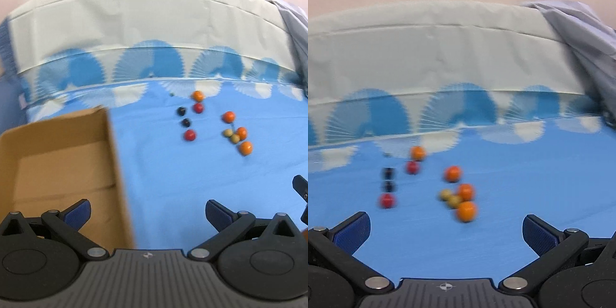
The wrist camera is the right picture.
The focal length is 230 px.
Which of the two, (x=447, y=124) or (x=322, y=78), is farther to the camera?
(x=447, y=124)

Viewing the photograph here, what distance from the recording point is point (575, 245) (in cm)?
7.7

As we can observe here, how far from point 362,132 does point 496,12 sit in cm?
59.7

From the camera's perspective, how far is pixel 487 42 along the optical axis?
0.711 m

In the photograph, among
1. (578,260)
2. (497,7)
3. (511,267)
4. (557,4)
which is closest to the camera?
(578,260)

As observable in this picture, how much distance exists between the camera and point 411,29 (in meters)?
0.629

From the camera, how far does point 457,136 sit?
712 millimetres

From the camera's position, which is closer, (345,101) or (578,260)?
(578,260)

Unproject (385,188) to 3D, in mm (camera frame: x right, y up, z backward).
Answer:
(-167, -77, -494)

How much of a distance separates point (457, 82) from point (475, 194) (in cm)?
38.6

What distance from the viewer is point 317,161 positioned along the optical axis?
579 millimetres

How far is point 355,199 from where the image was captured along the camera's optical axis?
46.5cm

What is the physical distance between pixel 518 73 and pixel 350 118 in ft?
1.877

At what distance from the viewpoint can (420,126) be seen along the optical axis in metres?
0.724

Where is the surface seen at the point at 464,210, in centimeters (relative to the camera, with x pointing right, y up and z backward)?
(0.6, -10.3, -42.2)

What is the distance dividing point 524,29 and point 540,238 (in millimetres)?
819

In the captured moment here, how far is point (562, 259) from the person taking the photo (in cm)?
6.8

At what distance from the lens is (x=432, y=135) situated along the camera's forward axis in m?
0.711

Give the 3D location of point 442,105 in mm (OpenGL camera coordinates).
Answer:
(-60, 152, -726)

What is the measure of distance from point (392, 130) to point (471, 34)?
398mm

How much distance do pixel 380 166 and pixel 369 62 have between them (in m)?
0.313

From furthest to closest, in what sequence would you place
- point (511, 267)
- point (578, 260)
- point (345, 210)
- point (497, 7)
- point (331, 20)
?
point (497, 7)
point (331, 20)
point (345, 210)
point (511, 267)
point (578, 260)

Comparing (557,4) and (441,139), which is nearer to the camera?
(441,139)
